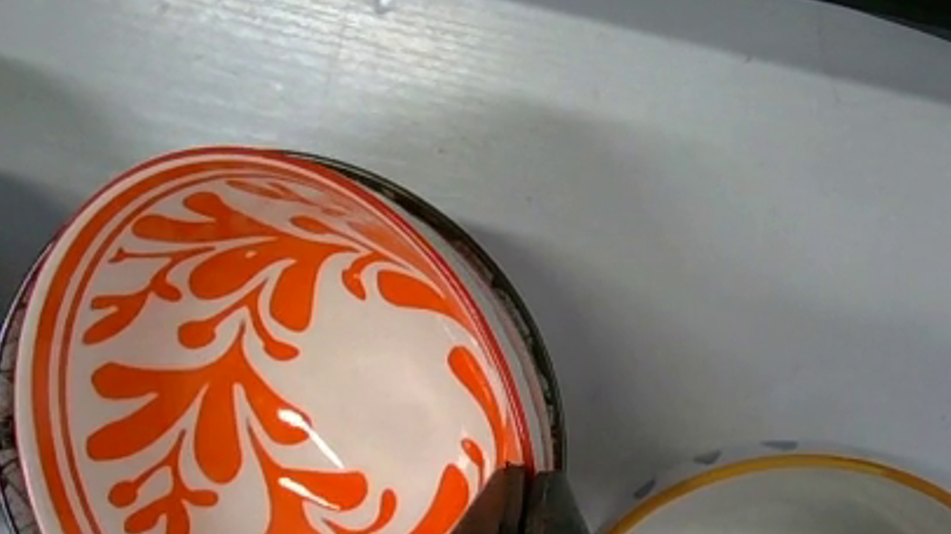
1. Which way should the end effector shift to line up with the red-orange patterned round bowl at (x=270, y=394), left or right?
Left
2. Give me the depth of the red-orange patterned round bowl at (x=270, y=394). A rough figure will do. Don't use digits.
Twenty centimetres
